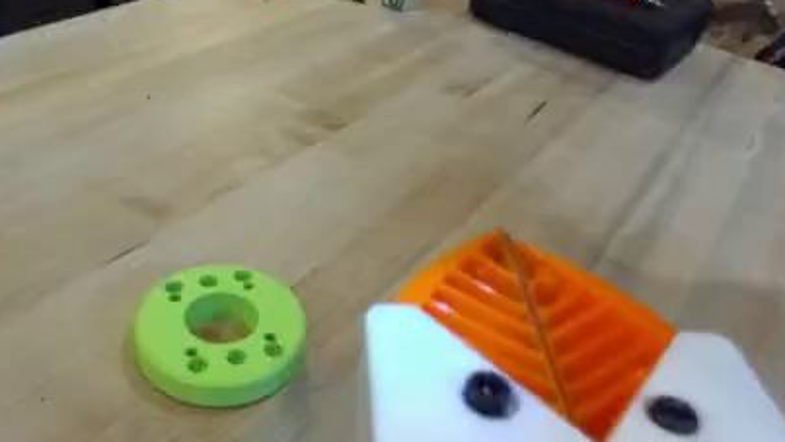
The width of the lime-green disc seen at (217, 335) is 88 mm.
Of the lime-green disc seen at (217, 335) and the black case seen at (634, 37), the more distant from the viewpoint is the black case.
